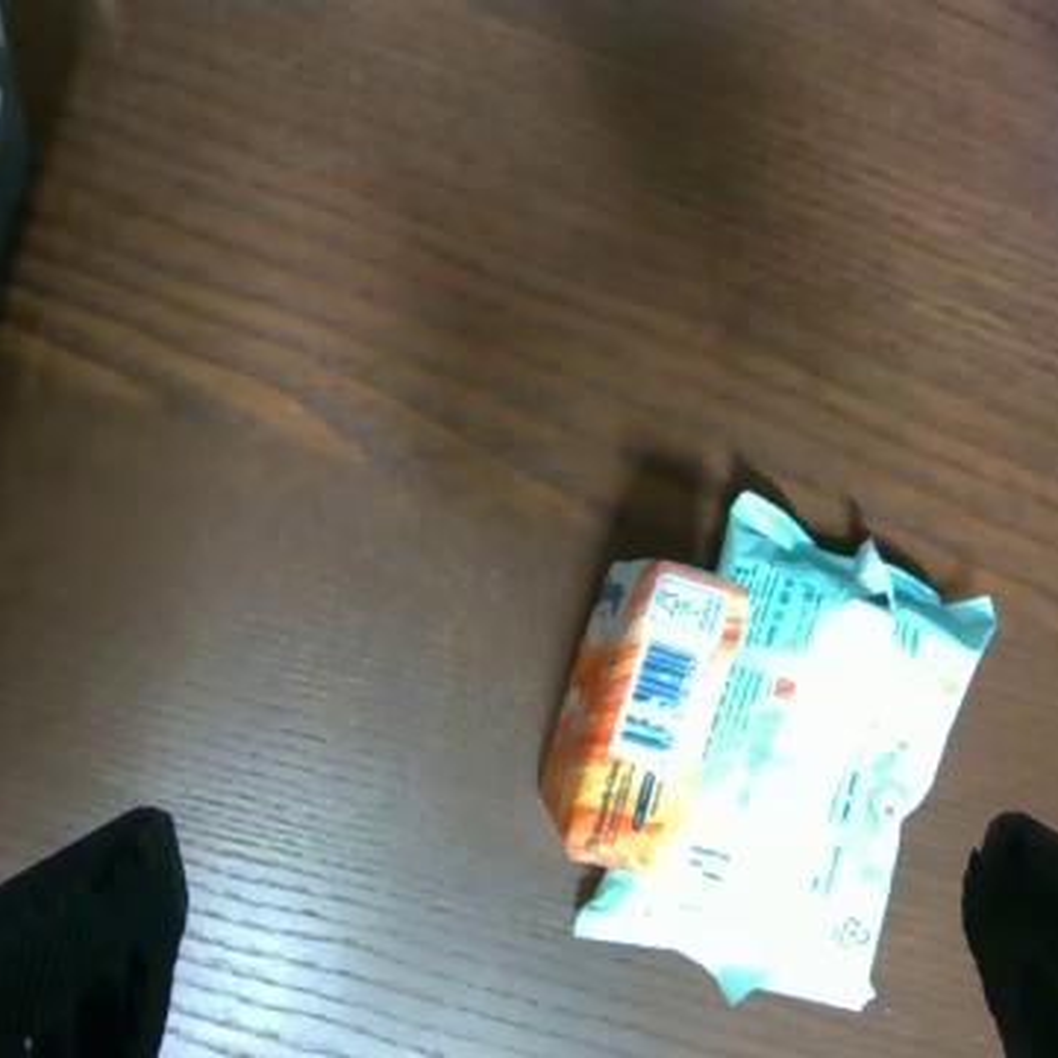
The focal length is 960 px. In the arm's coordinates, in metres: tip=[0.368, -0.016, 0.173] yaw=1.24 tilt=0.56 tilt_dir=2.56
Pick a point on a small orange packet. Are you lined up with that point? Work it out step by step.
Small orange packet: pixel (662, 636)
Spot straight below the gripper: (466, 699)
Gap right in the image ≈ 0.044 m
Gap up in the image ≈ 0.020 m
Image right, in the arm's axes = (cos(yaw), sin(yaw)) = (cos(1.24), sin(1.24)) = (0.325, 0.946)
Image up, in the arm's axes = (-sin(yaw), cos(yaw)) = (-0.946, 0.325)
Move = gap right × image right + gap up × image up = 0.044 × (0.325, 0.946) + 0.020 × (-0.946, 0.325) = (-0.005, 0.048) m
Goal = tip + move = (0.368, -0.016) + (-0.005, 0.048) = (0.363, 0.032) m
Distance to move = √((-0.005)² + 0.048²) = 0.048 m
Lined up (within 0.02 m)? 0.048 ≥ 0.02, so no
